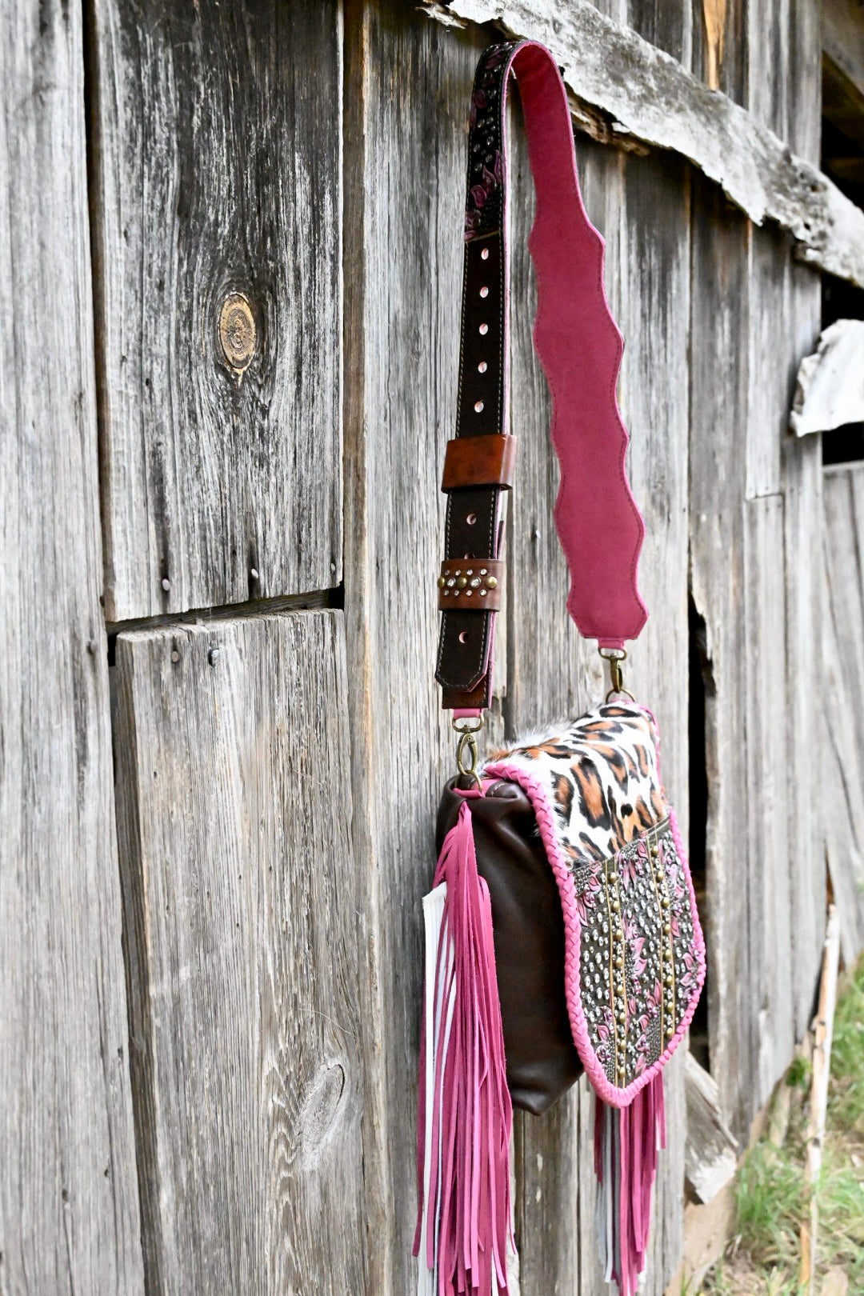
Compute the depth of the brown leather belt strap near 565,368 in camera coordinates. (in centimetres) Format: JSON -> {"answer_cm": 132}
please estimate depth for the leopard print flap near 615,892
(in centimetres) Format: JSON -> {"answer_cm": 121}
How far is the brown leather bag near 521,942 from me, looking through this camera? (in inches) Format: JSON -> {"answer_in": 45}
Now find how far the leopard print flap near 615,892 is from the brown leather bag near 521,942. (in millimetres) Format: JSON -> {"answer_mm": 94}
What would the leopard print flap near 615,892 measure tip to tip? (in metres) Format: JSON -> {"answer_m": 0.29}
